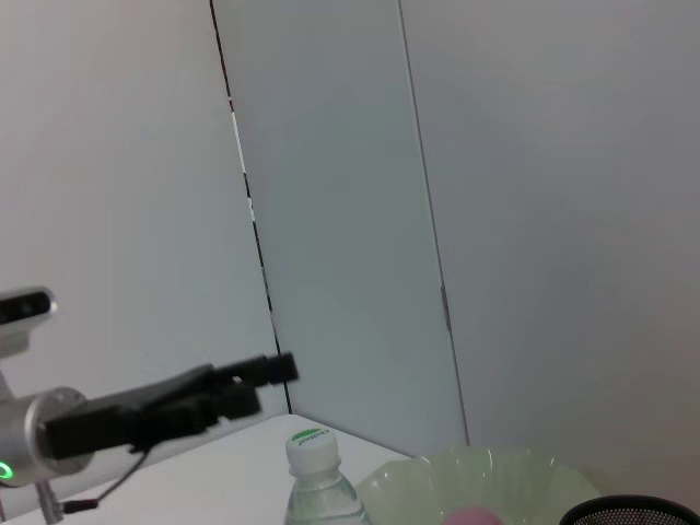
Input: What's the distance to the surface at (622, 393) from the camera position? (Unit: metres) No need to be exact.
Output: About 0.53 m.
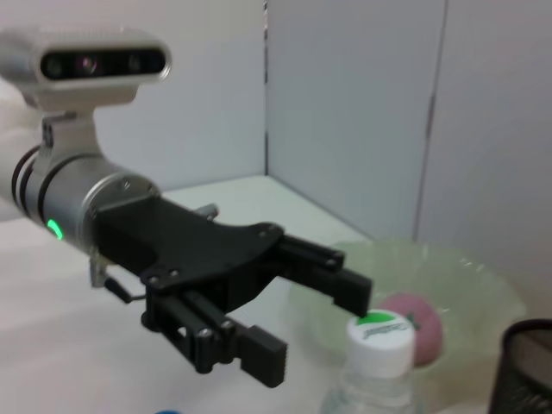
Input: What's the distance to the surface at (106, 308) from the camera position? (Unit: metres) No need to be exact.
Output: About 0.57 m.
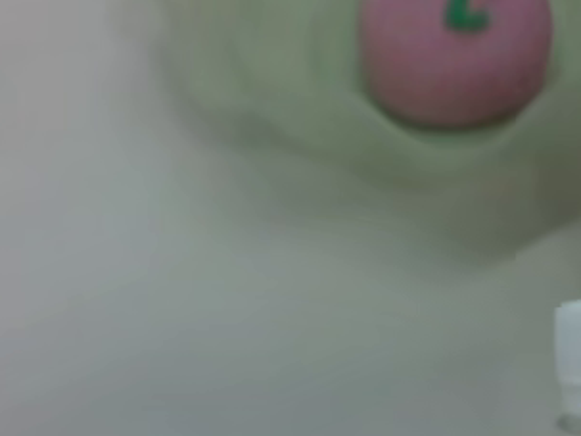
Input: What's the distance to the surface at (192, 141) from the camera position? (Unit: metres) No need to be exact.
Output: About 0.41 m.
